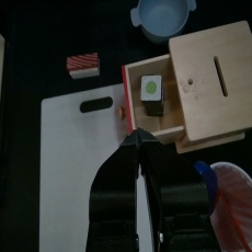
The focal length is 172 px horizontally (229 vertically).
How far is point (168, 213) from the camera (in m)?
0.07
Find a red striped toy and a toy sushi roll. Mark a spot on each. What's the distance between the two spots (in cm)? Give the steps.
Red striped toy: pixel (83, 61), depth ≈ 43.6 cm
Toy sushi roll: pixel (151, 90), depth ≈ 32.8 cm
Offset across the image ≈ 17.3 cm
Depth offset = 43.6 - 32.8 = 10.8 cm
Distance = sqrt(offset across the image^2 + depth offset^2) = sqrt(17.3^2 + 10.8^2) = 20.4 cm
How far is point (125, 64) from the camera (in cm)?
45.4
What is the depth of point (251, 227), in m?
0.25
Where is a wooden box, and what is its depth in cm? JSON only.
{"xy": [214, 70], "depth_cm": 31.6}
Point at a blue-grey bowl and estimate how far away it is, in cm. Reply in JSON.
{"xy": [164, 8], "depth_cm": 48.2}
